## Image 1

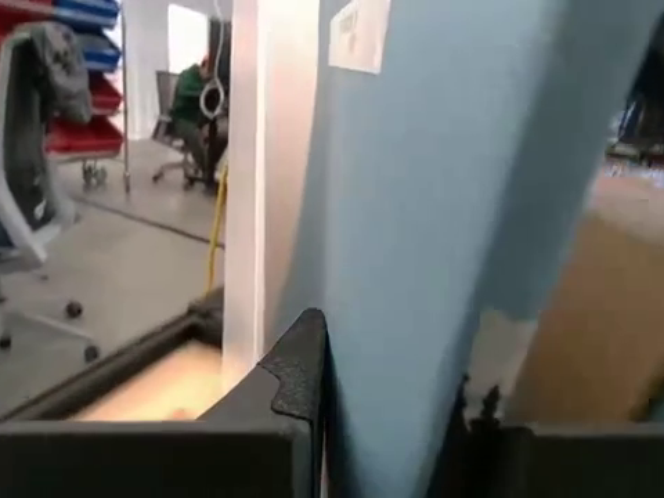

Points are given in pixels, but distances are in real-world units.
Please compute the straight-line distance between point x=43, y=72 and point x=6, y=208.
About 0.42 meters, straight-line.
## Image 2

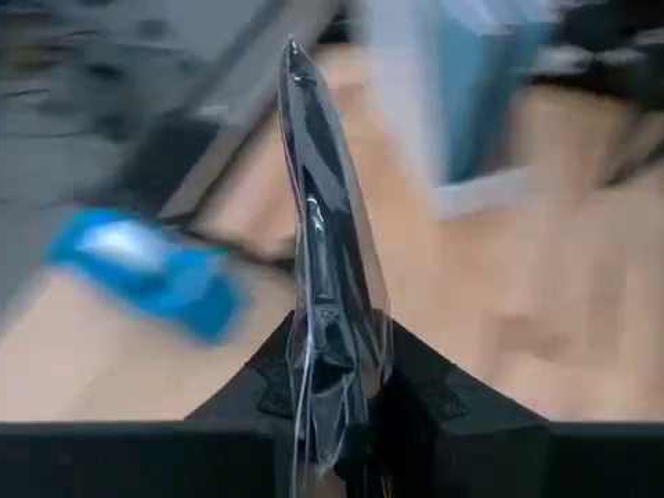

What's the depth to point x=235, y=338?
The depth is 0.30 meters.
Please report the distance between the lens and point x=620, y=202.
Somewhere near 0.50 meters.
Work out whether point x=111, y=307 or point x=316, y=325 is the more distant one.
I'd go with point x=111, y=307.
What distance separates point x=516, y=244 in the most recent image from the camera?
Roughly 0.48 meters.
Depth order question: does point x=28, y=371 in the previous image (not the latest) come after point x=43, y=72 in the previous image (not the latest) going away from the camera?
yes
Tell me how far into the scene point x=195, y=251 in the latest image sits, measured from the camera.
0.28 meters.
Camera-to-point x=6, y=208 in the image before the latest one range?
About 1.26 meters.
